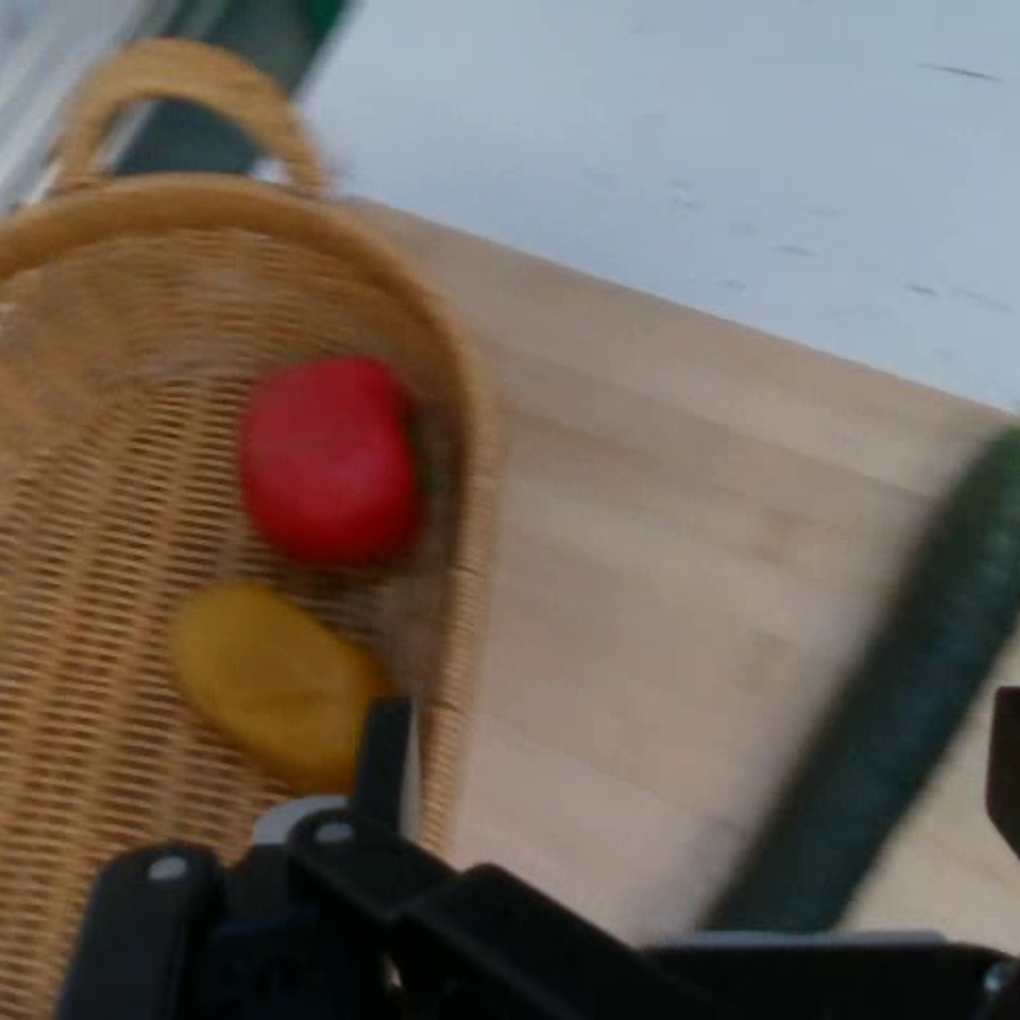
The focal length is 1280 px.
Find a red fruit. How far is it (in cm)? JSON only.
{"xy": [332, 455], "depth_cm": 42.8}
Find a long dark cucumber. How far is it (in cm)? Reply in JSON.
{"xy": [904, 704], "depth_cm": 40.4}
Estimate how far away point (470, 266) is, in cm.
56.8
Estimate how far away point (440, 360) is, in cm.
44.5
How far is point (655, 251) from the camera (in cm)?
56.2
